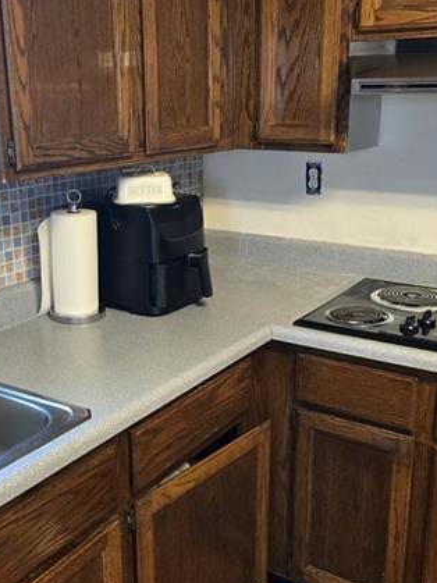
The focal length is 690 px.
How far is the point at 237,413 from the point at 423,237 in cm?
89

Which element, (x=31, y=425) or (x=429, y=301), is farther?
(x=429, y=301)

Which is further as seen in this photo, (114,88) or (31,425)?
(114,88)

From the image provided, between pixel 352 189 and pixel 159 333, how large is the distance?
0.91m

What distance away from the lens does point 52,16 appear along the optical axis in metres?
1.48

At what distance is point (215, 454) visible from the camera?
1.70 meters

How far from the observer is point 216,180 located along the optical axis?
2578 millimetres

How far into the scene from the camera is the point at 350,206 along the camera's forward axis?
2333mm

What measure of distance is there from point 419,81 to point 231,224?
1.00 metres

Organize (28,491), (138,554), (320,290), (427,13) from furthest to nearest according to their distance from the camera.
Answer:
(320,290) → (427,13) → (138,554) → (28,491)

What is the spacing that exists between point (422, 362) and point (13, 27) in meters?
1.21

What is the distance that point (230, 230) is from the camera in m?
2.59

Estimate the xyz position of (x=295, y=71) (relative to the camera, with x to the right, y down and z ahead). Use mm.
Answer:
(228, -650, 2032)

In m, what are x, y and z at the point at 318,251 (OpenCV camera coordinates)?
(0.34, -0.14, 2.39)

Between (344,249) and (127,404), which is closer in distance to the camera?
(127,404)

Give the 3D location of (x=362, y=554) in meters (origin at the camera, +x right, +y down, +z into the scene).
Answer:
(0.41, 0.74, 1.95)

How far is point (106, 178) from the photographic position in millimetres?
2137

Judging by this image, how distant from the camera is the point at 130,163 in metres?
1.78

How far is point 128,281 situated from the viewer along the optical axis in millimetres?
1923

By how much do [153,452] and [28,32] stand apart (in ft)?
3.09

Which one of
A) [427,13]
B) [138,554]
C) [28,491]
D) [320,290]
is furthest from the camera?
[320,290]

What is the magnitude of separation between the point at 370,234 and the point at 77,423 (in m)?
1.34

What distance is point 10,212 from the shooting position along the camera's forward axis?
72.8 inches
